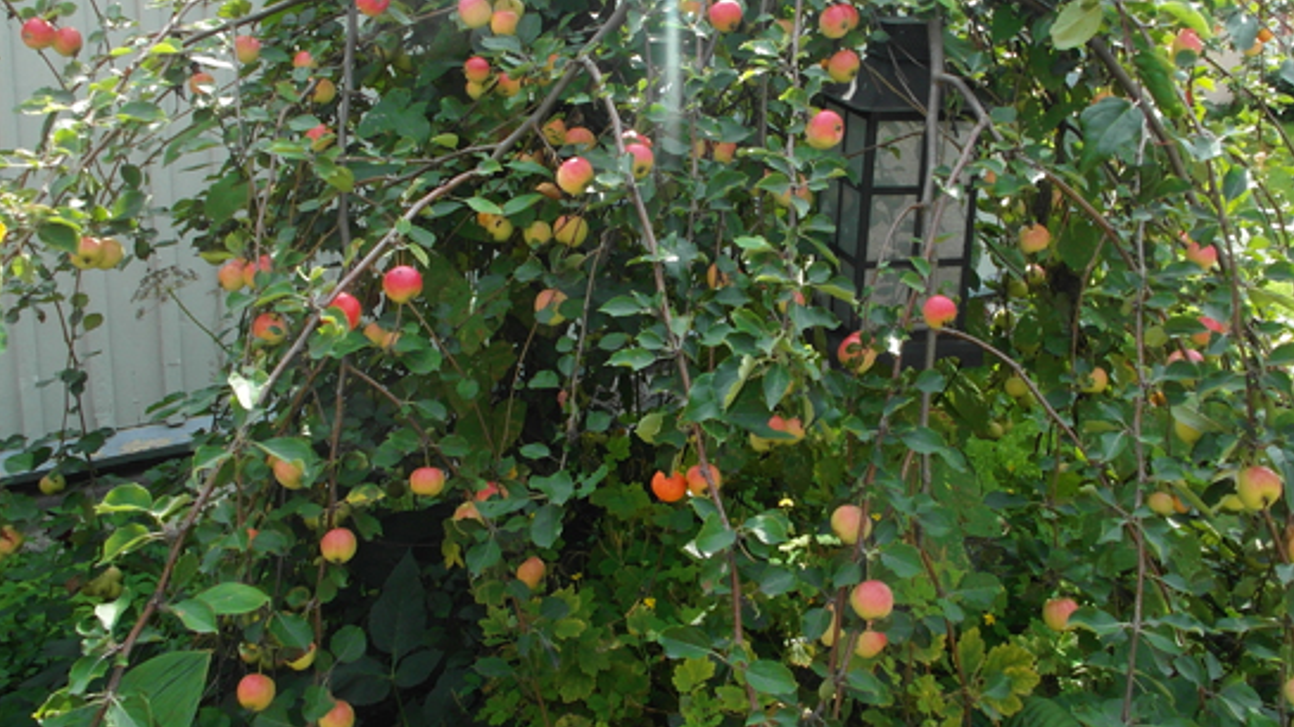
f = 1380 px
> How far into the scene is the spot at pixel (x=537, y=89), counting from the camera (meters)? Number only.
1.43
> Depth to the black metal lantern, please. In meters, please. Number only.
1.53
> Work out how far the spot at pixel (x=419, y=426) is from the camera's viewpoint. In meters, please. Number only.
1.32
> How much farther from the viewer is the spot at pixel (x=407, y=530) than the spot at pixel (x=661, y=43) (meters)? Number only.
0.39
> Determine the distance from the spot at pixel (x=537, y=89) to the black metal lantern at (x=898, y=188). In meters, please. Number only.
0.42
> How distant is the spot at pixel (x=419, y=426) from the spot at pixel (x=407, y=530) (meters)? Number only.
0.54
